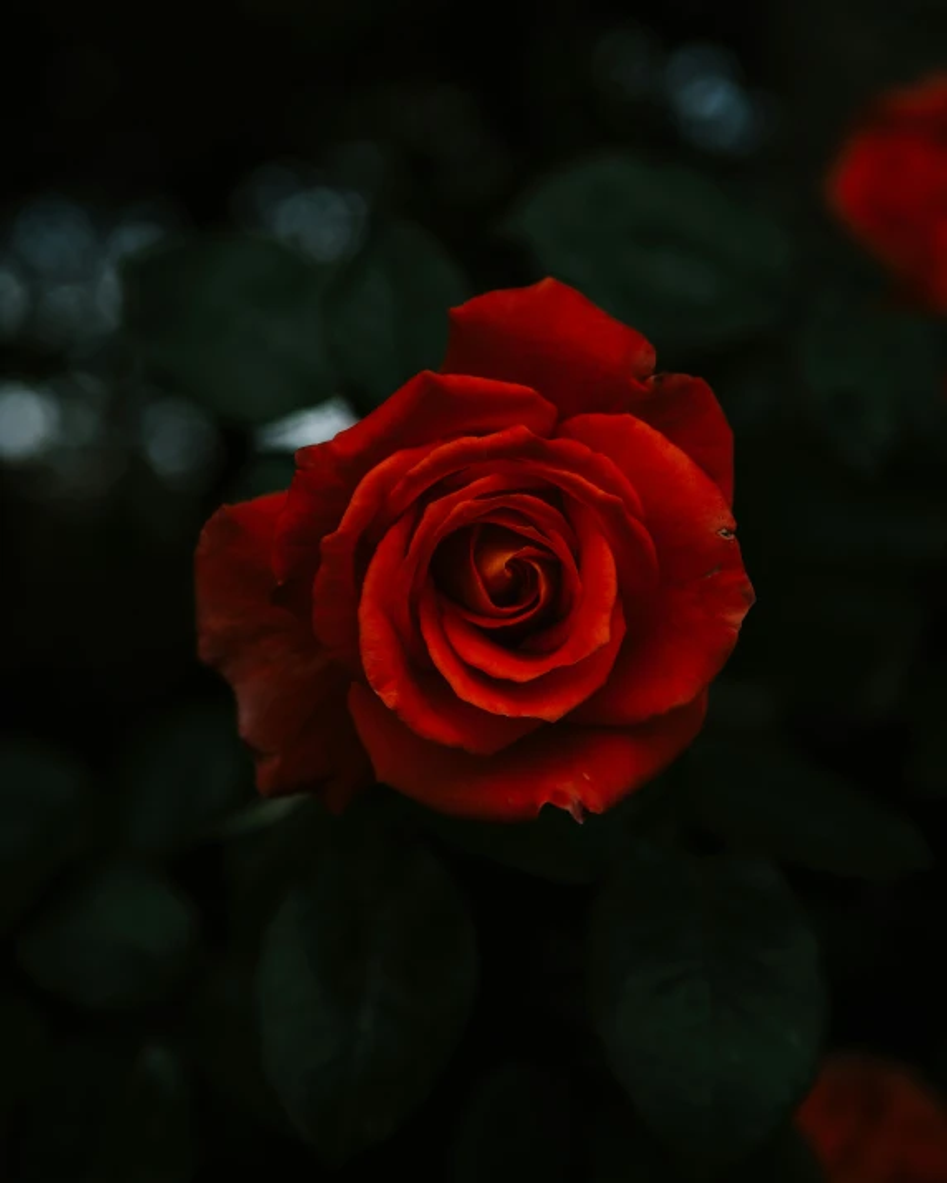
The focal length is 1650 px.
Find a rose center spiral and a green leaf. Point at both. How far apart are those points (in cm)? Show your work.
Rose center spiral: at (497, 574), depth ~ 27.0 cm
Green leaf: at (365, 986), depth ~ 29.8 cm
Gap across the image ~ 7.8 cm
Depth gap = 29.8 - 27.0 = 2.8 cm
Distance = sqrt(gap across the image**2 + depth gap**2) = sqrt(7.8**2 + 2.8**2) = 8.3 cm
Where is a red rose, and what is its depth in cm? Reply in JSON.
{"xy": [485, 578], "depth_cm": 27.1}
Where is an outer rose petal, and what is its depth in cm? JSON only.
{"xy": [522, 763], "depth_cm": 26.0}
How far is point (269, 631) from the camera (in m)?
0.275
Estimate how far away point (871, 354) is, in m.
0.386
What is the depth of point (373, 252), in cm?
34.1
